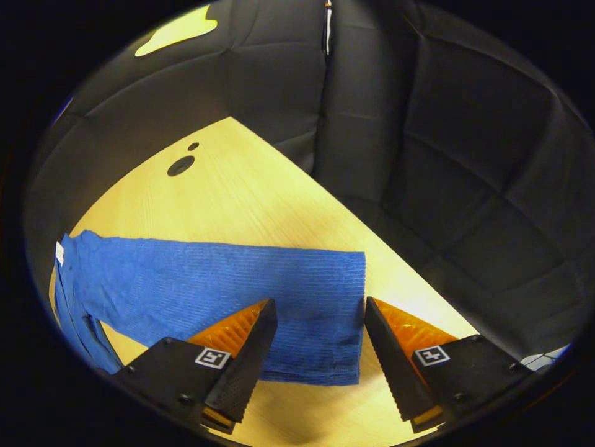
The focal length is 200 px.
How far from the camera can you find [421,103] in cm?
37.1

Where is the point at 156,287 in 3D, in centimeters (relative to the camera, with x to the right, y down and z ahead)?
(-16.9, 8.3, 17.9)

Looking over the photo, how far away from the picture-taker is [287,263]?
0.613ft

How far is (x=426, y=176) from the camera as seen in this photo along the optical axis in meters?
0.515

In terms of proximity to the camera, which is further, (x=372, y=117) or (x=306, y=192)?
(x=372, y=117)

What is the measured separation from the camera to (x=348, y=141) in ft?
2.144

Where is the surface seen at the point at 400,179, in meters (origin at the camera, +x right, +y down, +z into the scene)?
(0.350, -0.177, 0.604)

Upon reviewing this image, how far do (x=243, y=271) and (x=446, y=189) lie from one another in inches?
24.02

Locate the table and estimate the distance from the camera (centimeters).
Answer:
(239, 193), 26.6 centimeters

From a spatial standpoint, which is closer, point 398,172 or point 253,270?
point 253,270

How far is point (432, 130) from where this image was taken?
0.402 m

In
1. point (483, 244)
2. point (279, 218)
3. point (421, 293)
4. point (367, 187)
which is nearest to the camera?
point (421, 293)

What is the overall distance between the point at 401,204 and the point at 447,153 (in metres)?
0.292

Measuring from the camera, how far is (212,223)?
240 mm

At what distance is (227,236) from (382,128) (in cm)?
60.2

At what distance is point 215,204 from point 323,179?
0.670 m

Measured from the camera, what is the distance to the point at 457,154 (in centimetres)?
38.2

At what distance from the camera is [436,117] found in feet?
1.195
